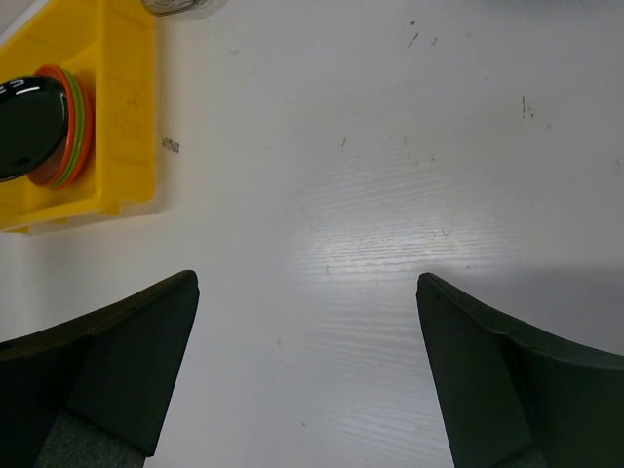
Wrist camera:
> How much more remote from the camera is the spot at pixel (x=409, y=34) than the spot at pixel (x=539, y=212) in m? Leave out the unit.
0.045
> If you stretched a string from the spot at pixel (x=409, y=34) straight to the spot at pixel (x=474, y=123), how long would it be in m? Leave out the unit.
0.077
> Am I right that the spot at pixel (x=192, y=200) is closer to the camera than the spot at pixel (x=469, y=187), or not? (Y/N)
N.
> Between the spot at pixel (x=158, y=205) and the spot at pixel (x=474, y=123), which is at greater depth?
spot at pixel (x=158, y=205)
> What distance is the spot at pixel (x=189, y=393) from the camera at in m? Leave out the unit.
0.356
